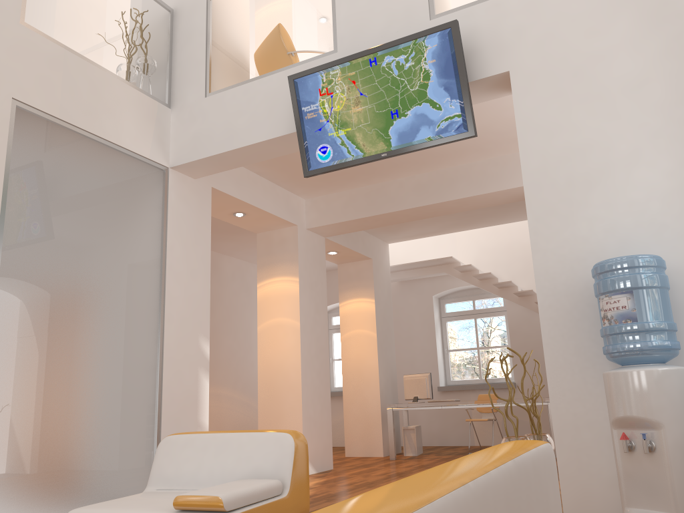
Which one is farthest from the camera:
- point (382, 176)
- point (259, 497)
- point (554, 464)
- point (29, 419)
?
point (382, 176)

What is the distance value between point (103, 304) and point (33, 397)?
0.89 m

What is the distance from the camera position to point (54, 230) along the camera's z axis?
4368 millimetres

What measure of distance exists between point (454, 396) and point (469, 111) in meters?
7.16

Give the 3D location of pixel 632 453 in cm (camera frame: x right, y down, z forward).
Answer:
(148, 100, 302)

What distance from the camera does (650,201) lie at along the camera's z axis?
355 cm

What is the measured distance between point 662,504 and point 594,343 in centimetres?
96

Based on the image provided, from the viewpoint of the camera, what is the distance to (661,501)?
2873 mm

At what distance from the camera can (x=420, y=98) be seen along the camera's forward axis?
4.25 m

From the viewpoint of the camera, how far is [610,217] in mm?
3634

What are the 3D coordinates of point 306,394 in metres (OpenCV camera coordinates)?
(-0.42, 1.65, 7.08)

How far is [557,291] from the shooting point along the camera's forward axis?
3695 millimetres

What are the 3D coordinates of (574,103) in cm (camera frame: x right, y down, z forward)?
(152, -100, 387)

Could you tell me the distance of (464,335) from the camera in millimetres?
12547

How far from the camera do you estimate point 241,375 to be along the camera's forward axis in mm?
10259

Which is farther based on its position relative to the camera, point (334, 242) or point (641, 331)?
point (334, 242)

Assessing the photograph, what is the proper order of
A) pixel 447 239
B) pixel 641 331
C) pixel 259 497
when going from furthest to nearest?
pixel 447 239 → pixel 641 331 → pixel 259 497

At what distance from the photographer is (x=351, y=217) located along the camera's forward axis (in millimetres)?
7358

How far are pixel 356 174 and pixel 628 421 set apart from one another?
453 centimetres

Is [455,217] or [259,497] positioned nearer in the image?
[259,497]

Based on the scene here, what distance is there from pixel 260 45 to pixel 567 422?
3.98 meters

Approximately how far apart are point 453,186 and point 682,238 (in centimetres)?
352

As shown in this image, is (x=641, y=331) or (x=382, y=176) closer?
(x=641, y=331)
